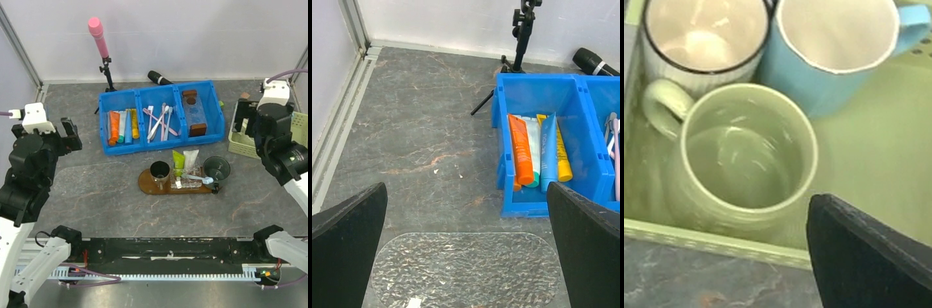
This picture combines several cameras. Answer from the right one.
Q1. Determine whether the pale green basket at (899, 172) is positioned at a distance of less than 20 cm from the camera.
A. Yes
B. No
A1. B

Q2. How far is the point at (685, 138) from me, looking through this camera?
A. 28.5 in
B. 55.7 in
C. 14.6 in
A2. C

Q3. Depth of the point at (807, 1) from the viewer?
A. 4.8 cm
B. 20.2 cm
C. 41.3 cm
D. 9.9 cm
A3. C

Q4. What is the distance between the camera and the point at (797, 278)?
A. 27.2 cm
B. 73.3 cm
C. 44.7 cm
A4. C

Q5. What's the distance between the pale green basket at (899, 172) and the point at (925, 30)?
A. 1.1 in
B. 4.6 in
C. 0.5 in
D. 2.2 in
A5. B

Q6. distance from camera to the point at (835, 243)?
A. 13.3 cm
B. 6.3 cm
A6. A

